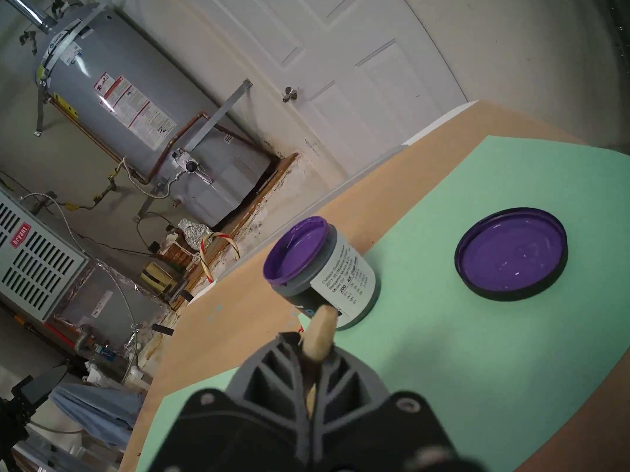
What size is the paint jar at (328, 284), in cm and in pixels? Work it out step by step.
Real span: about 10.3 cm
Opposite edges: (282, 235), (361, 319)
Span in pixels = sqrt((361 - 282)^2 + (319 - 235)^2) = 115 px
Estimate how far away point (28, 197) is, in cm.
106.4
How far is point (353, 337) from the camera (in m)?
0.233
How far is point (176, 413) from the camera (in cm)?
34.1
